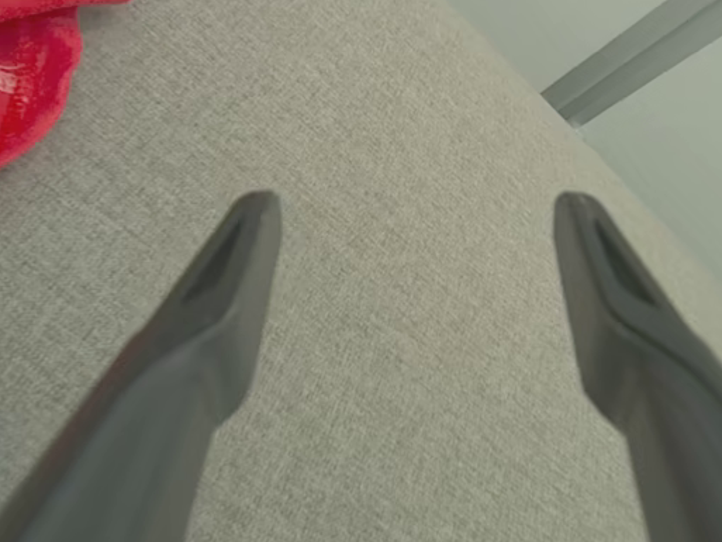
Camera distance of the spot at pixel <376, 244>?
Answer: Roughly 24.6 centimeters from the viewpoint.
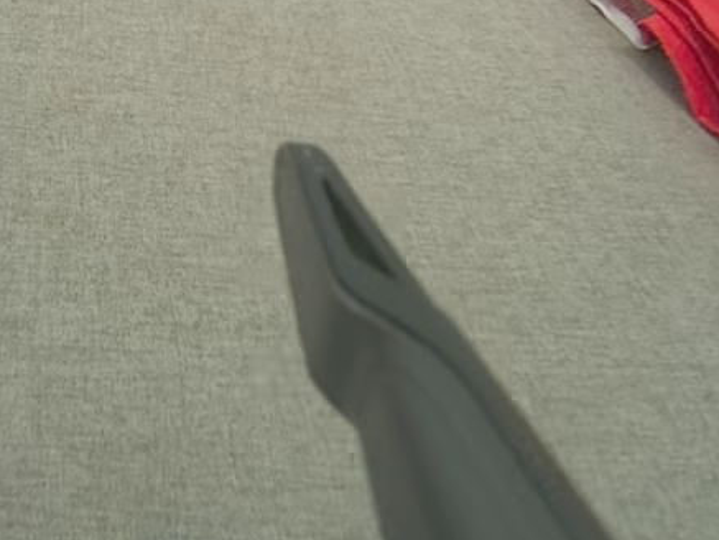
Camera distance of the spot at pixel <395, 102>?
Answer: Roughly 26.1 centimeters from the viewpoint.
